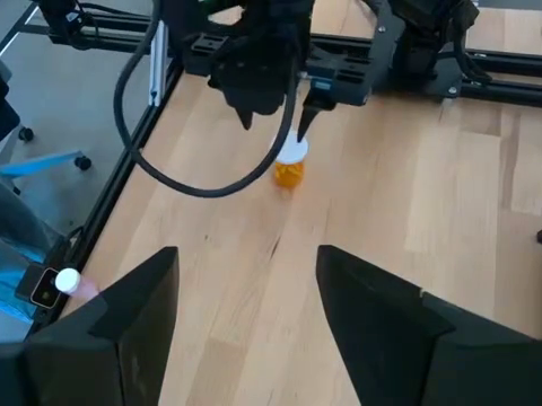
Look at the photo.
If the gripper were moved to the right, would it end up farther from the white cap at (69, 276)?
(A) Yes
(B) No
(A) Yes
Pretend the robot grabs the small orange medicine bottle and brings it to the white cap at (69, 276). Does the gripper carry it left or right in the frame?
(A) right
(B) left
(B) left
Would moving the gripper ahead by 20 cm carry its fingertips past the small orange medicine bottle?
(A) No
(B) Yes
(A) No
